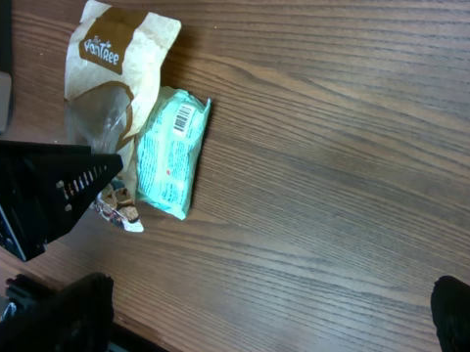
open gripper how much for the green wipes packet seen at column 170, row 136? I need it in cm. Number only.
6.3

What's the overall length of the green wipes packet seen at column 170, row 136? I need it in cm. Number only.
12.5

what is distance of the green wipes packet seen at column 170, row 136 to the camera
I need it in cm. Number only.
31.1

